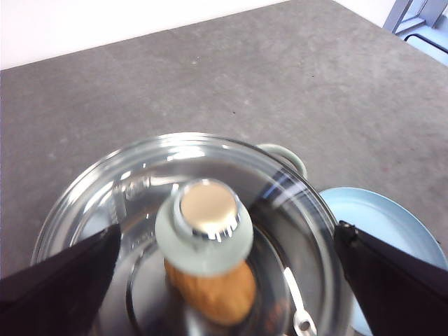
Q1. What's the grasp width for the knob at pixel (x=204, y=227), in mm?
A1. Around 66 mm across.

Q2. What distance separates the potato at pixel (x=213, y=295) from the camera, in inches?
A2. The depth is 10.7 in.

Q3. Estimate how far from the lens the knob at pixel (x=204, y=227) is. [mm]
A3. Close to 208 mm.

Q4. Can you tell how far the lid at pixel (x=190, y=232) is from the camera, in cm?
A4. Roughly 21.0 cm from the viewpoint.

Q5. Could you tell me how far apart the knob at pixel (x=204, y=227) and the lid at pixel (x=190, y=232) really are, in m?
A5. Straight line: 0.010 m.

